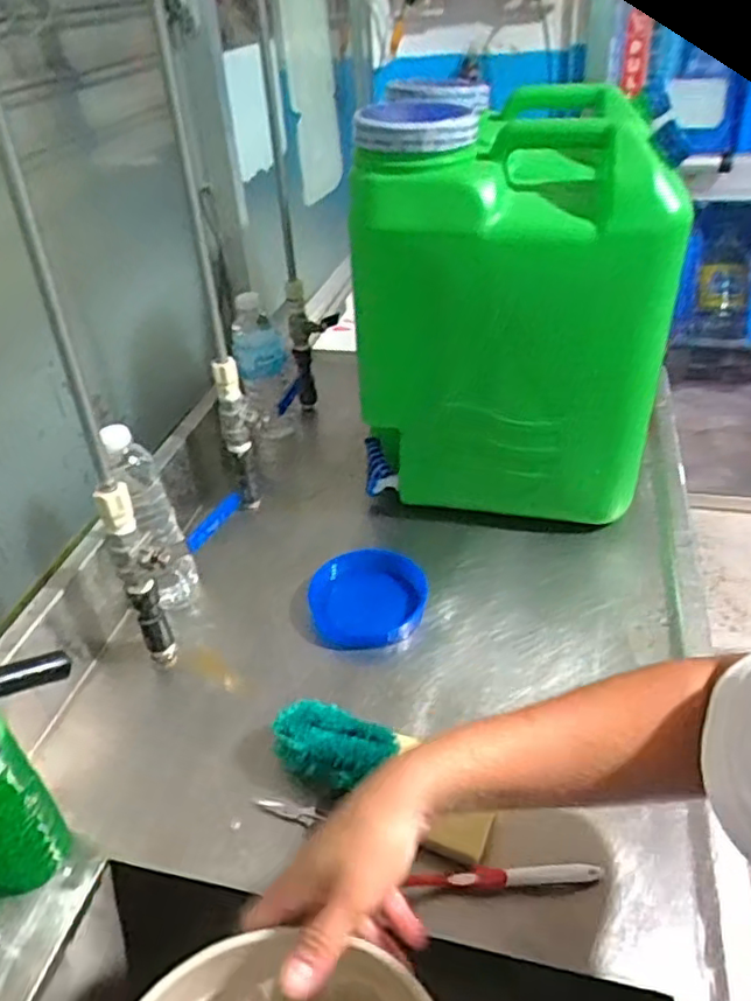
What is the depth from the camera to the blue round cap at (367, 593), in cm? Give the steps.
Opposite edges: (306, 598), (428, 598)
True size across the line of sight ≈ 13.0 cm
Apparent size = 428 − 306 = 122 px
Focal length ≈ 720 px
Depth = focal length × true size ÷ apparent size = 720 × 13.0 ÷ 122 = 76.7 cm
